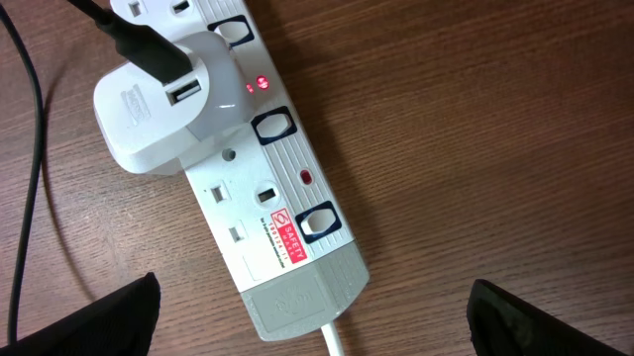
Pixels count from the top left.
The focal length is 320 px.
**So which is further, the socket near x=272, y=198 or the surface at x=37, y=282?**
I'd go with the surface at x=37, y=282.

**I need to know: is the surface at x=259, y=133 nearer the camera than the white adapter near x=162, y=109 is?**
no

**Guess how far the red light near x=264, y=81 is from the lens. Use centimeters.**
17 centimeters.

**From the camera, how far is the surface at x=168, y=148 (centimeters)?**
It's about 14 centimeters away.

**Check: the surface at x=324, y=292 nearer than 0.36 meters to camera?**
yes

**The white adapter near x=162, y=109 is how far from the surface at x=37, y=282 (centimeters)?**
Approximately 16 centimeters.

